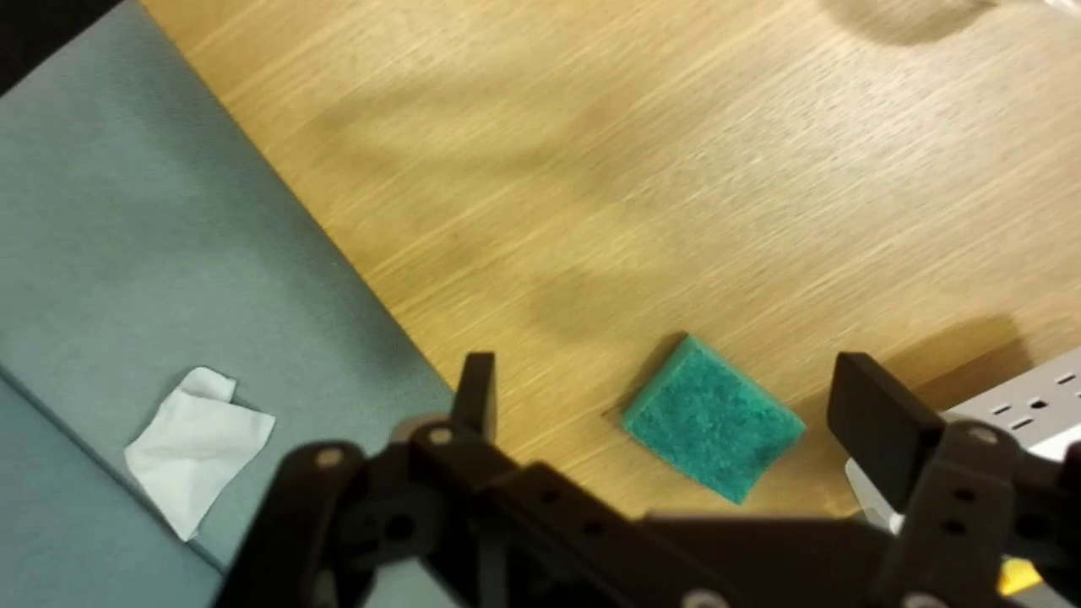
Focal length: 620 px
Query: For a two-finger grasp, how wide is the white tissue?
Result: approx. 0.098 metres
Query: How far should the jaws open to grab the sponge?
Result: approx. 0.088 metres
Query: The tan wooden table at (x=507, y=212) and the sponge at (x=714, y=422): distance?
Result: approx. 0.160 metres
